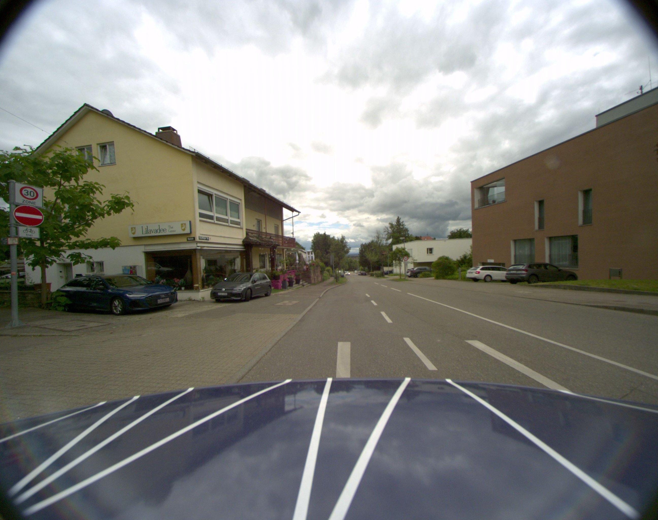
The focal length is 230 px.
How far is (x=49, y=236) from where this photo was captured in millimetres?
7265

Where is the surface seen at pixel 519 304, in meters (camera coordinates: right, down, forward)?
(7.86, 1.73, 9.58)

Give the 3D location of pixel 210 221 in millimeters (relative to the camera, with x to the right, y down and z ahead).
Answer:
(-6382, -2216, 12345)

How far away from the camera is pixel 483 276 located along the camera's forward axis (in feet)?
65.3

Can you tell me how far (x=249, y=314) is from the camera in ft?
28.5

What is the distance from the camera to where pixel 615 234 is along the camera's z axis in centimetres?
1529

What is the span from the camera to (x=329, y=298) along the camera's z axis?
13535mm

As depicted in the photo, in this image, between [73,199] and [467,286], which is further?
[467,286]

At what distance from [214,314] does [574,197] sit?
996 inches

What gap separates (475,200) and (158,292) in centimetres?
3074

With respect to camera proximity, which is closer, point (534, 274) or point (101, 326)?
point (101, 326)

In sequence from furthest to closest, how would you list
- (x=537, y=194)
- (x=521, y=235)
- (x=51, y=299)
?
(x=521, y=235) → (x=537, y=194) → (x=51, y=299)

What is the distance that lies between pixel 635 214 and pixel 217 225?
25327mm

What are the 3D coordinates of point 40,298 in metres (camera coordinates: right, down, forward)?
(-10.52, 1.30, 8.38)

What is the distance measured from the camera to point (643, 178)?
14.0 m

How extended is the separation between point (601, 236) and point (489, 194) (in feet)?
39.6

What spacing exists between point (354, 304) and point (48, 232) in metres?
10.9

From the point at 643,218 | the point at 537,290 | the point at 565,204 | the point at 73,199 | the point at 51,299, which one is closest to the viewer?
the point at 73,199

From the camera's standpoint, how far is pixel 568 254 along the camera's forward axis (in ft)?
60.7

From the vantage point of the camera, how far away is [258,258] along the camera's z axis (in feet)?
65.8

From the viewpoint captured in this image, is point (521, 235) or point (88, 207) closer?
point (88, 207)

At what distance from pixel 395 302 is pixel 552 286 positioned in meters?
9.74

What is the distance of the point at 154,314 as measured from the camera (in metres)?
8.97
